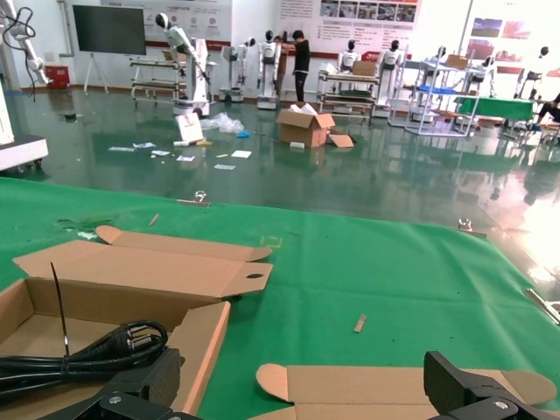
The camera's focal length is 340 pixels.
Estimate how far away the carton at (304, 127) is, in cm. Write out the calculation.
Physical size ≈ 33.5 cm
Endpoints: (303, 142), (306, 113)
Apparent size = √((306 - 303)² + (142 - 113)²) = 29 px
Distance from the camera = focal length × physical size / apparent size = 340 × 33.5 / 29 = 392.8 cm
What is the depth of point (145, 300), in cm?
39.5
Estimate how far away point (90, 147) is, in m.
3.500
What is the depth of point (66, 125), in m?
4.151
